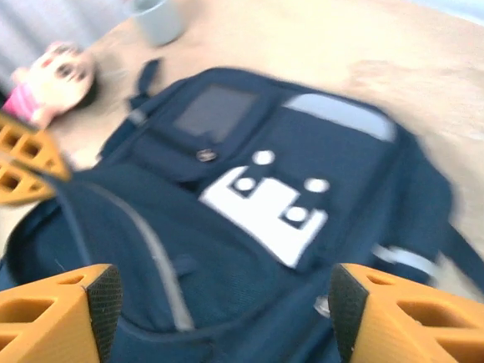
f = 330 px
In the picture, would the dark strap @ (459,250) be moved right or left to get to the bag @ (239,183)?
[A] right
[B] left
B
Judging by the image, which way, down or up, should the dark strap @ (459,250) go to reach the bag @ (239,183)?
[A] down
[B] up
B
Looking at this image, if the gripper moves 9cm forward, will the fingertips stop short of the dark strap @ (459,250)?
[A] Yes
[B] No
A
